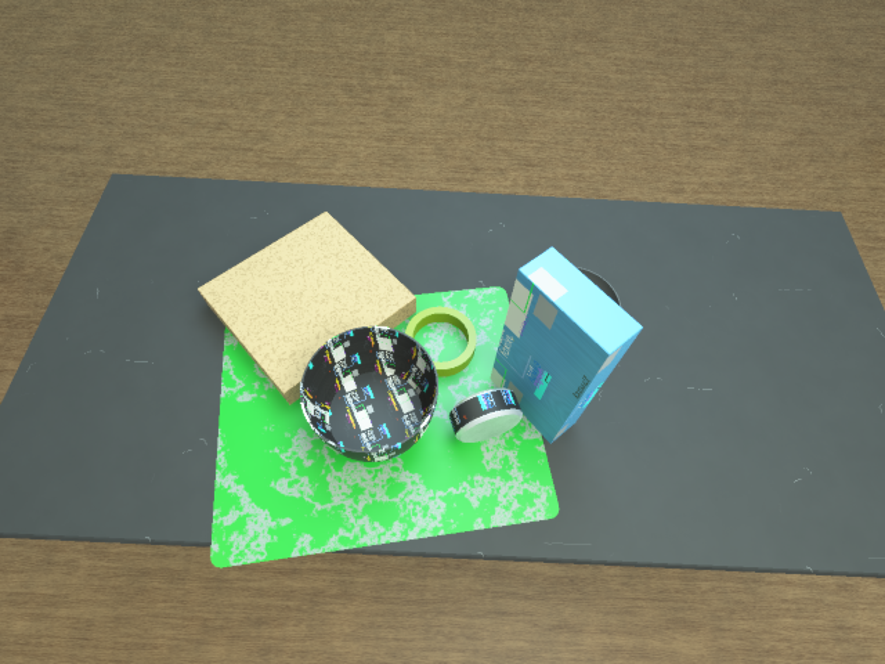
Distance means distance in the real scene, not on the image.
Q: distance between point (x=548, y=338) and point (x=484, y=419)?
Approx. 0.13 m.
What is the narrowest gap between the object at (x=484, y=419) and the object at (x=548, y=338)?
Approx. 0.01 m.
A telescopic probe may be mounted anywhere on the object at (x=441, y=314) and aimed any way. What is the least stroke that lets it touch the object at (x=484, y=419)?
Approx. 0.06 m.
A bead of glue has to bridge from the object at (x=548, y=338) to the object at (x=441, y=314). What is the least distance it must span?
Approx. 0.03 m.
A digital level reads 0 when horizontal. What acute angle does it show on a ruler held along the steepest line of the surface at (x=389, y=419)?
Approx. 0 degrees.
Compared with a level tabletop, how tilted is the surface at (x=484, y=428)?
Approx. 89 degrees.
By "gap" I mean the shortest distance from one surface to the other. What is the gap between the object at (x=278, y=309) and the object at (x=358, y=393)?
Approx. 0.01 m.
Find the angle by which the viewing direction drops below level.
Approx. 60 degrees.
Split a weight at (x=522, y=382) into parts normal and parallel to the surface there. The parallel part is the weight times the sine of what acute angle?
Approx. 90 degrees.
